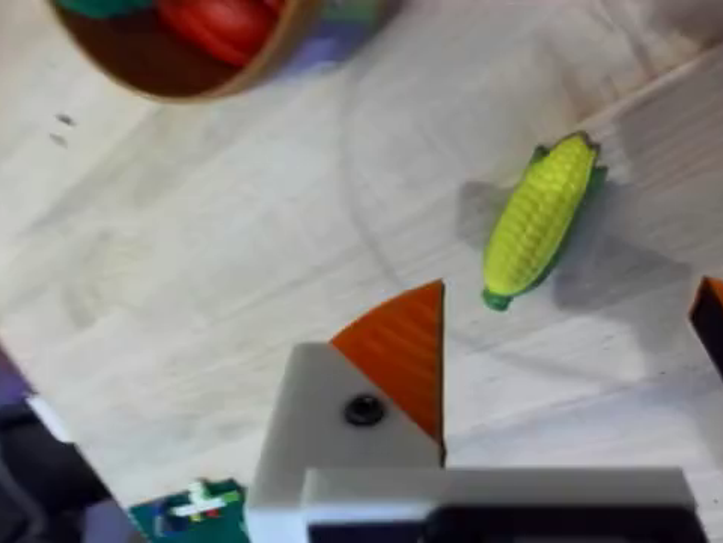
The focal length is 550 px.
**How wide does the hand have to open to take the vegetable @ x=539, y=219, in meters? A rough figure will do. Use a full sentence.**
The true width of the vegetable @ x=539, y=219 is 0.03 m.

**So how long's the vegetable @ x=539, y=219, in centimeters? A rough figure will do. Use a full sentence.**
The span of the vegetable @ x=539, y=219 along its longest direction is 10 cm.

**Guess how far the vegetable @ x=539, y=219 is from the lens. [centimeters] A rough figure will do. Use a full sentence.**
Relative to the camera, the vegetable @ x=539, y=219 sits at a depth of 25 cm.

